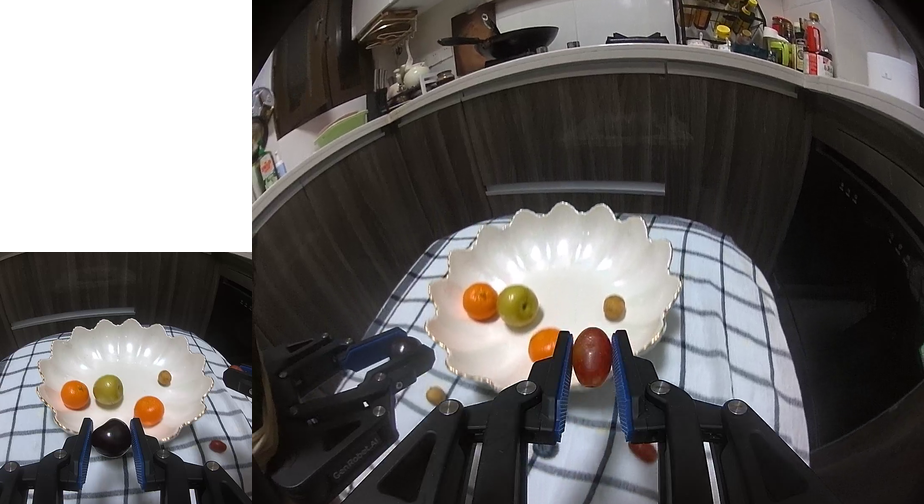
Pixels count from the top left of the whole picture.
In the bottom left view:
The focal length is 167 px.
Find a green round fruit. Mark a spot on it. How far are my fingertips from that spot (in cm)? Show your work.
Where the fingertips would meet: at (111, 423), depth ≈ 13.1 cm
Green round fruit: at (108, 389), depth ≈ 24.8 cm
Forward = object depth - fingertip depth = 24.8 - 13.1 = 11.7 cm
Right of the fingertips ≈ -0.5 cm
Down from the fingertips ≈ -2.2 cm
Total distance = √(forward² + right² + down²) = √(11.7² + (-0.5)² + (-2.2)²) = 11.9 cm
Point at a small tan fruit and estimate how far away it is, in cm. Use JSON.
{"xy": [165, 378], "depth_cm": 29.0}
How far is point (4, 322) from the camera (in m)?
0.630
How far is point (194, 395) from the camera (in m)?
0.244
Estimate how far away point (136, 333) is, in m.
0.357
